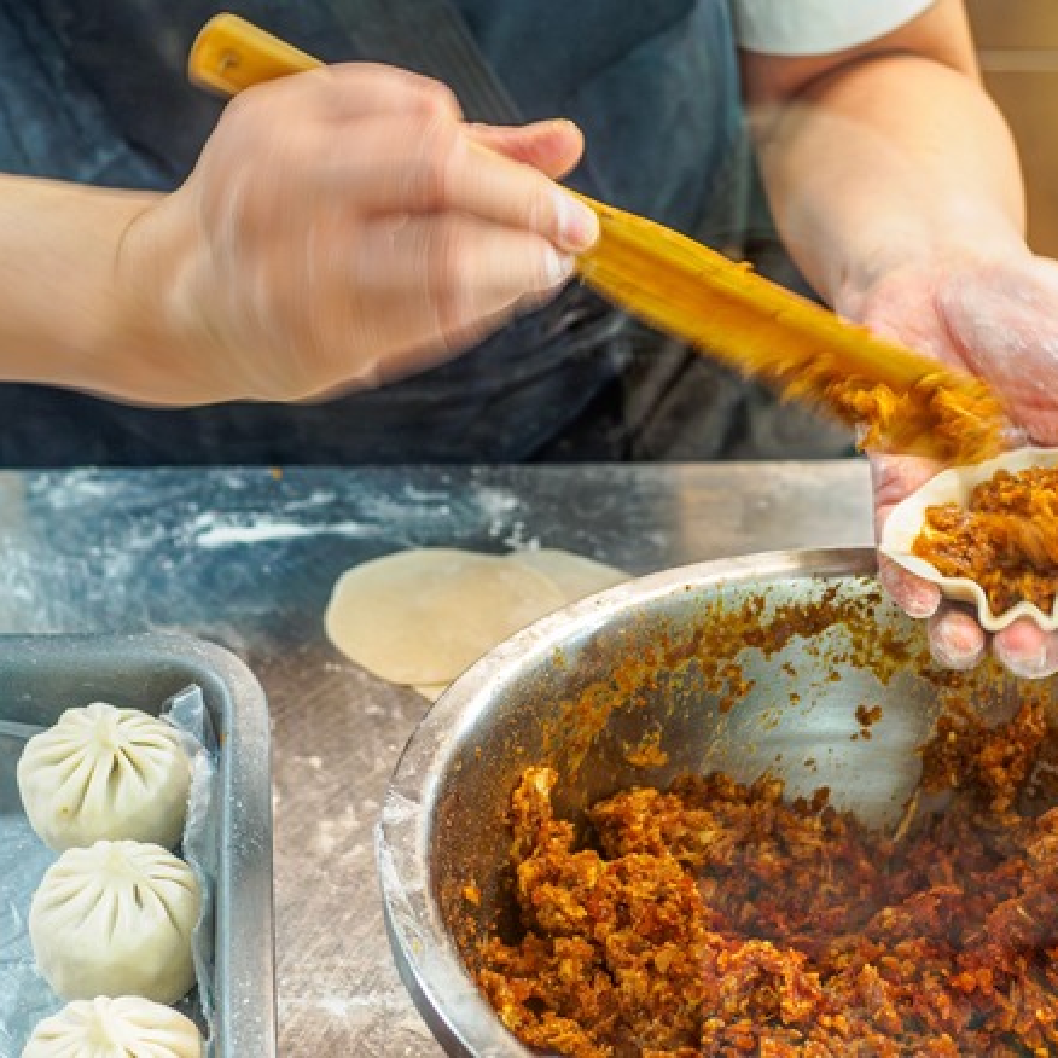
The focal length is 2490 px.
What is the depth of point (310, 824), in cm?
88.2
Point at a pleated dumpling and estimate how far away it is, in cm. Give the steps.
Pixel: (105, 779)
Endpoints: (18, 779), (187, 779)
Size in pixels = 187 − 18 = 169 px
Actual size ≈ 5.5 cm
Depth = focal length × actual size ÷ size in pixels = 2490 × 5.5 ÷ 169 = 81.0 cm
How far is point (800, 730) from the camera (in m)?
0.854
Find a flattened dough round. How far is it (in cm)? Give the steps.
Pixel: (433, 612)
Endpoints: (327, 629), (559, 590)
Size in pixels = √((559 − 327)² + (629 − 590)²) = 235 px
Actual size ≈ 9.3 cm
Depth = focal length × actual size ÷ size in pixels = 2490 × 9.3 ÷ 235 = 98.5 cm
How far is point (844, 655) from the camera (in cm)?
84.5
